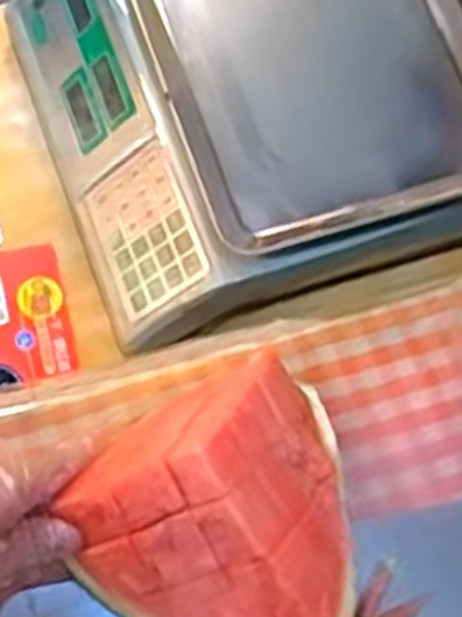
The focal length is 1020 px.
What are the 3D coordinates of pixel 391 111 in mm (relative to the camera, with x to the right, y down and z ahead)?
(117, -144, 792)

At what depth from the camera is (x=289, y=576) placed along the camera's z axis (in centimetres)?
49.6

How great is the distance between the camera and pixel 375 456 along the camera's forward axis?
2.048 ft

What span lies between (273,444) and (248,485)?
0.121 ft

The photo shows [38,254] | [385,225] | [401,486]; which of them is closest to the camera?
[401,486]

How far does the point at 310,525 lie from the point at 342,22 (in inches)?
17.19

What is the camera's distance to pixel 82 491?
0.527 m

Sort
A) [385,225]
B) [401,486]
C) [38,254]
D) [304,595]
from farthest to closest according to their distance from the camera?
[38,254] > [385,225] > [401,486] > [304,595]

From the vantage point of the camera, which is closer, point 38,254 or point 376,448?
point 376,448

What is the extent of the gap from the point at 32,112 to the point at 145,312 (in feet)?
0.795

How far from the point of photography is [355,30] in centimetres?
80.8

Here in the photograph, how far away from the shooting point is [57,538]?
527mm

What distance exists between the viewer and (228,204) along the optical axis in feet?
2.511

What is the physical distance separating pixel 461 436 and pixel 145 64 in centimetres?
36.5

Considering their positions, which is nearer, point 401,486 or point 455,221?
point 401,486

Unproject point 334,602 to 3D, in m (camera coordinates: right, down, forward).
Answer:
(0.053, 0.149, 0.511)

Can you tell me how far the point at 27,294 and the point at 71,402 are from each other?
0.221 meters

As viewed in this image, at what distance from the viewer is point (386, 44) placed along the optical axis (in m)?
0.803

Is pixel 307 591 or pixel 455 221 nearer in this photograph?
pixel 307 591

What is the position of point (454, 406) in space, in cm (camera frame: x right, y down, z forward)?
(13.7, 6.1, 64.4)

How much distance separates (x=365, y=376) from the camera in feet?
2.114

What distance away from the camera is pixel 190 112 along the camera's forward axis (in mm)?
789

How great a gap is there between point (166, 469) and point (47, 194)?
1.380 feet
